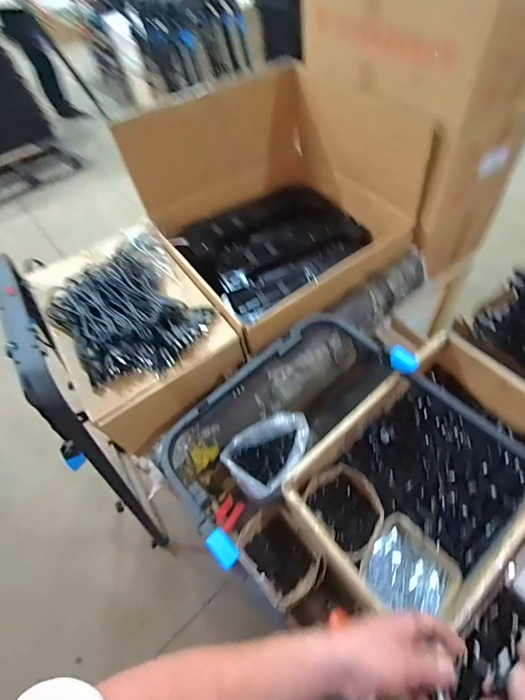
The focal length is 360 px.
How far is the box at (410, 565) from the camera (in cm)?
68.3
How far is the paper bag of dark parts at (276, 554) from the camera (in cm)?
74.3
